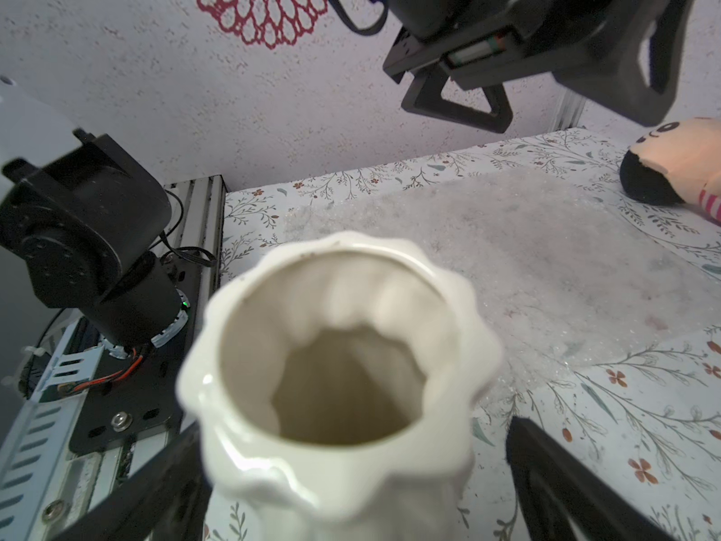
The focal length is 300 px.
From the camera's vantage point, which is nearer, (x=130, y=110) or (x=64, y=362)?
(x=64, y=362)

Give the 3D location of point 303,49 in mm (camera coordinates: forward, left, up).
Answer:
(459, 88, 315)

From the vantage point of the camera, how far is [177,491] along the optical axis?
0.260 feet

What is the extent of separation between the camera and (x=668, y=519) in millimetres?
173

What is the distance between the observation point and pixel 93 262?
19.9cm

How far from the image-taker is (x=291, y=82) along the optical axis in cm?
48.1

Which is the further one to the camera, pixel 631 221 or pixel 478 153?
pixel 478 153

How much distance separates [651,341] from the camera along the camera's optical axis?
9.97 inches

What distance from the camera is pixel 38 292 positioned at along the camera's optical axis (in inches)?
8.29

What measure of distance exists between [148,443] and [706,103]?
813mm

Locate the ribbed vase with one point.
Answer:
(343, 374)

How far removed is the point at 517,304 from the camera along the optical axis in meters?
0.29

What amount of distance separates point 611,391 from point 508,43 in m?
0.24

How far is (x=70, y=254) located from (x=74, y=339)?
0.464ft

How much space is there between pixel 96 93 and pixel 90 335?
336 millimetres

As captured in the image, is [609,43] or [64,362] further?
[64,362]

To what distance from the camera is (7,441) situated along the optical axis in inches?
8.86

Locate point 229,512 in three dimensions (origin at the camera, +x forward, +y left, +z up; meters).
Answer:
(0.188, 0.080, -0.138)
